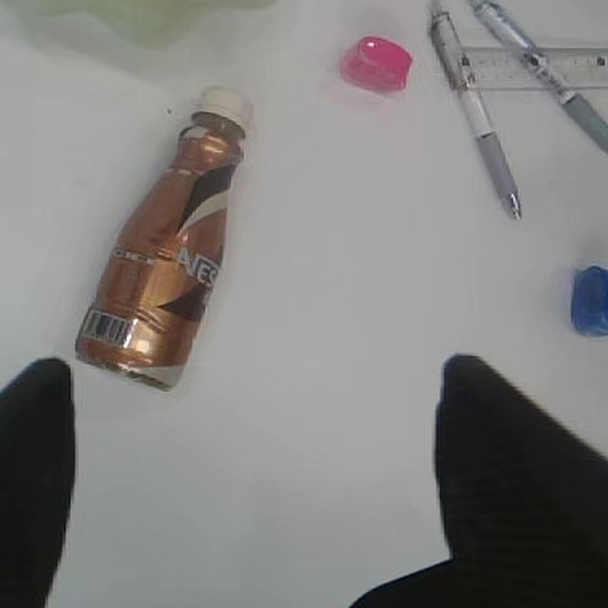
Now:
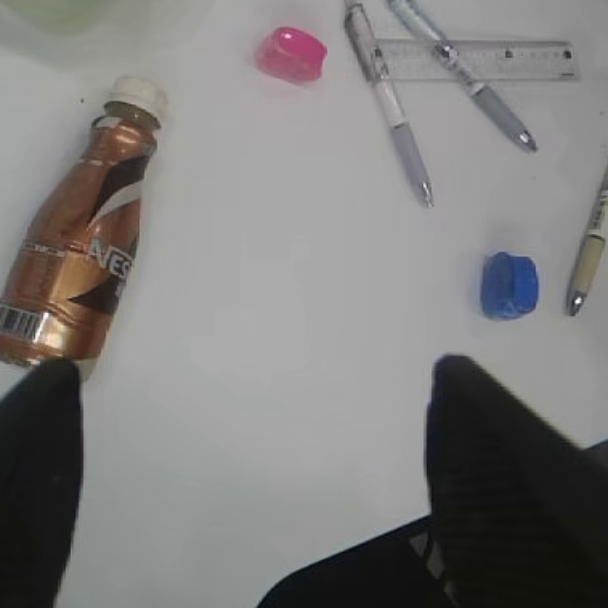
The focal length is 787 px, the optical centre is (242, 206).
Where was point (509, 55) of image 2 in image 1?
[601, 62]
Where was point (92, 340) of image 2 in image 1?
[179, 347]
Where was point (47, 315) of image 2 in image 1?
[136, 321]
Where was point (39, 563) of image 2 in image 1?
on the gripper
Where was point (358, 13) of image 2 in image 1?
[444, 21]
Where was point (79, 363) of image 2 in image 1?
[168, 369]
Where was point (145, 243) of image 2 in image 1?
[231, 251]
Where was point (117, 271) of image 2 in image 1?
[205, 280]
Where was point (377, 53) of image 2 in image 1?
[464, 62]
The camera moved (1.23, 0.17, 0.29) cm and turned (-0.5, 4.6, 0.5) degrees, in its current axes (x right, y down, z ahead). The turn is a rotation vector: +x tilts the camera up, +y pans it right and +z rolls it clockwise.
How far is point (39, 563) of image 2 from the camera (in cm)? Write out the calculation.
In image 1: it moves with the camera, so can't triangulate
Depth ~ 9.8 cm
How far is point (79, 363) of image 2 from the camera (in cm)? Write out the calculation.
In image 1: (168, 369)
Lens distortion: small
Corrected for the turn = (168, 369) rotated by (0.5, -4.6, -0.5) degrees = (105, 364)
Shift in x = 105 - 79 = 26 px
Pixels from centre = 105 - 242 = -137 px
Depth = (focal length * move right - pixels from centre * move ahead) / shift = (787 * 1.23 - (-137) * 0.29) / 26 = (968.01 - (-39.73)) / 26 = 1007.74 / 26 = 38.8 cm
